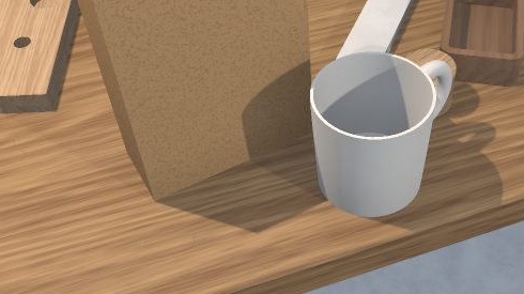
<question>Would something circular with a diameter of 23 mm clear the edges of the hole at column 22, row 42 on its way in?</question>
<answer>no</answer>
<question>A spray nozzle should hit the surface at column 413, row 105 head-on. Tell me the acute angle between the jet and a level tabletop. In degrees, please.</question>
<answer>2 degrees</answer>
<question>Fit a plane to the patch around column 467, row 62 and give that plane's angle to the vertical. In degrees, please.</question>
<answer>0 degrees</answer>
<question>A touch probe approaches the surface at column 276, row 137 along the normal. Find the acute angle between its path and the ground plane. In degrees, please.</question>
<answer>0 degrees</answer>
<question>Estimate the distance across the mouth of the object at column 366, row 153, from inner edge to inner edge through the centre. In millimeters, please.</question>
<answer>68 mm</answer>
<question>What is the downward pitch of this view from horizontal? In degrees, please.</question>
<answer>47 degrees</answer>
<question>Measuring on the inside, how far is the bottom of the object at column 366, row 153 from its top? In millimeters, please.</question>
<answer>65 mm</answer>
